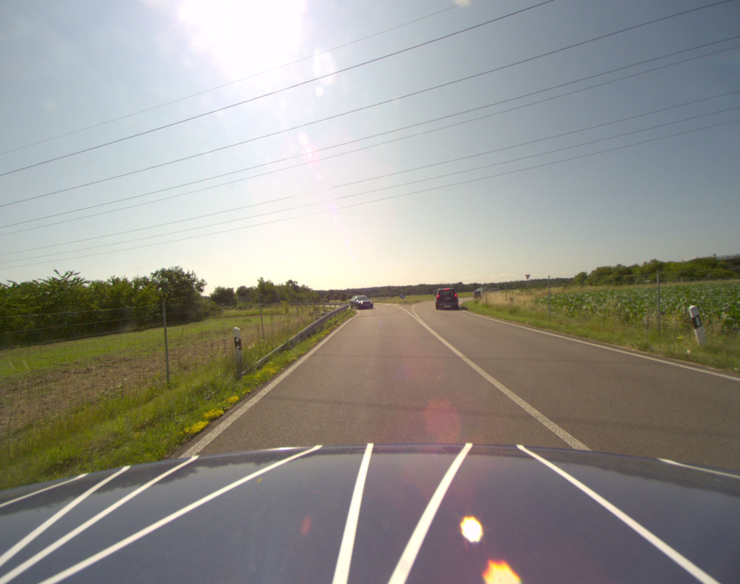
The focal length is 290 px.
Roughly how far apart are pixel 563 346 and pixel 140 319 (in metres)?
38.0

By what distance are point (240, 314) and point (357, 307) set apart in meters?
21.9

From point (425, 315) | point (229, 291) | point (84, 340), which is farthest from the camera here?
point (229, 291)

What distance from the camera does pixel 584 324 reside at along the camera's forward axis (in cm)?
1199

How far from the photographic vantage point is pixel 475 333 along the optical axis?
11.2m

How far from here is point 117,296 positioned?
97.6 feet

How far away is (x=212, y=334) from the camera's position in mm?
23208

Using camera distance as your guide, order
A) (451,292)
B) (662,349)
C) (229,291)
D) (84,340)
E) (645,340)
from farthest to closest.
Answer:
(229,291), (84,340), (451,292), (645,340), (662,349)

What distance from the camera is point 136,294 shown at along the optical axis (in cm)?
3283

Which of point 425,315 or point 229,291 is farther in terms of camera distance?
point 229,291

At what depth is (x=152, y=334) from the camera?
84.5 ft

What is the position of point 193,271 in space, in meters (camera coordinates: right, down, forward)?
(-24.03, -2.80, 40.03)

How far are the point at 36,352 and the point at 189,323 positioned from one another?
1743cm

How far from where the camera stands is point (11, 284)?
22881 mm

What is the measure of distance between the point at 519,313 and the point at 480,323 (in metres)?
2.75

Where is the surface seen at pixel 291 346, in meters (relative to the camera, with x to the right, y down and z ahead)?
(-2.38, 1.68, 8.92)

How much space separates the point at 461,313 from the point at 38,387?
20671mm

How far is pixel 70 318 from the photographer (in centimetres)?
2628

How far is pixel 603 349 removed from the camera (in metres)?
7.76

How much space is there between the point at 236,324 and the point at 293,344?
78.5 ft

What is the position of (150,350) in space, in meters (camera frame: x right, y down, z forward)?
(-12.99, 3.49, 17.31)

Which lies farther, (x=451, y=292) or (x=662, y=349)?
(x=451, y=292)

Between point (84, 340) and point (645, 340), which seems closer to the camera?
point (645, 340)
